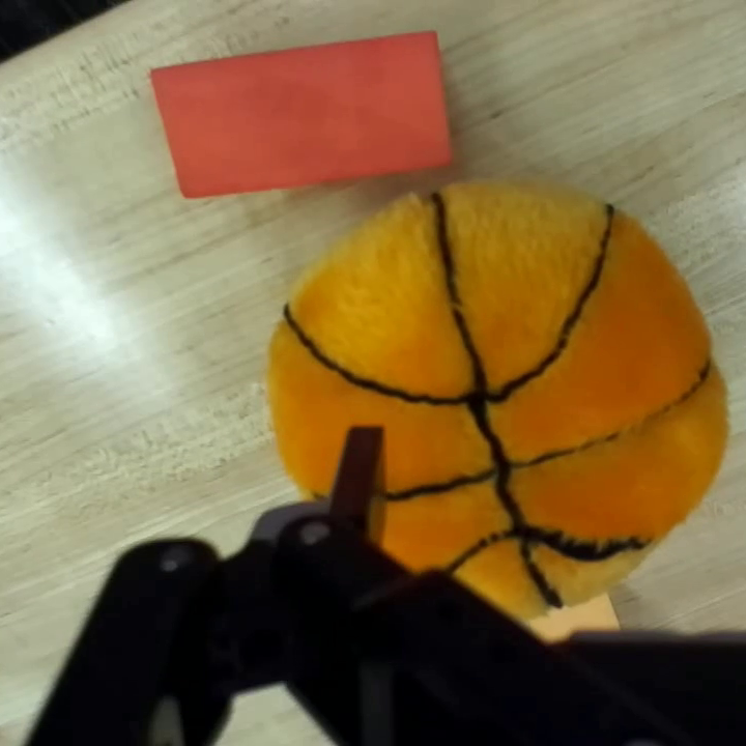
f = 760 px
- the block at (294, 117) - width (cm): 3.7
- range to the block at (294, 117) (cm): 21.8
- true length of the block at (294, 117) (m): 0.080
